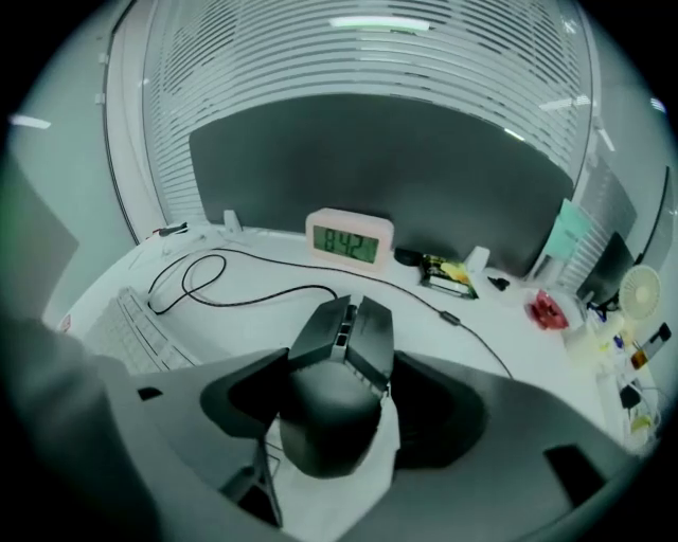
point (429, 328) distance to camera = 17.6 centimeters
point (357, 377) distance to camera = 8.2 centimeters
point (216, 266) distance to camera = 24.6 centimeters
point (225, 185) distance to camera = 27.8 centimeters
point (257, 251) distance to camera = 28.6 centimeters
